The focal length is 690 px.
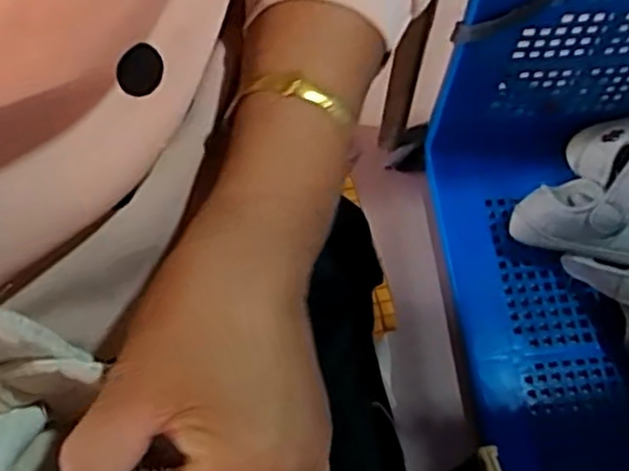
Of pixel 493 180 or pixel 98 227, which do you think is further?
pixel 493 180

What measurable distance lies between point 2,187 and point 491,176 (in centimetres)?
61.7

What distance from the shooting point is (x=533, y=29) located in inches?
24.32

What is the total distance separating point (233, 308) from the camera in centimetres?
20.7

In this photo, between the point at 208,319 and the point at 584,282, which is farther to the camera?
the point at 584,282

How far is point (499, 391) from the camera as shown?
26.30 inches

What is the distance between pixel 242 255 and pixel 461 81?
0.51 m

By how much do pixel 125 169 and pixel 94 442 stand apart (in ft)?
0.32

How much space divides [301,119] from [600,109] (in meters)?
0.59

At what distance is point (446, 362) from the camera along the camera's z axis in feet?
2.34

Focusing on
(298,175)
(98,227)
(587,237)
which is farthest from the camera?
(587,237)

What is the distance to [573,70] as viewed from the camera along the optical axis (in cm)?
67.5

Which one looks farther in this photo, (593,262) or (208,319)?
(593,262)

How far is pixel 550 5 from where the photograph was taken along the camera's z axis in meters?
0.60

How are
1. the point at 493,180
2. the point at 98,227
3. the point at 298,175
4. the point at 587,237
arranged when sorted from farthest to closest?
the point at 493,180
the point at 587,237
the point at 98,227
the point at 298,175

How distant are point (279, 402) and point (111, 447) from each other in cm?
5.4

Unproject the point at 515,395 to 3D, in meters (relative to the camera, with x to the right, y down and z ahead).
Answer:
(0.202, 0.162, 0.673)

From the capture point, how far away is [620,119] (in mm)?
736

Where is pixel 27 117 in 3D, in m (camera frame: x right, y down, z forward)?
(-0.091, -0.037, 0.224)

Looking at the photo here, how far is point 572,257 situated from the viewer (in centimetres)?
69.4

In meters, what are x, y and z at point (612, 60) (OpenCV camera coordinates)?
(0.281, -0.163, 0.665)

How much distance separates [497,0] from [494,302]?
29.0cm

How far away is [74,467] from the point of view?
0.21 meters
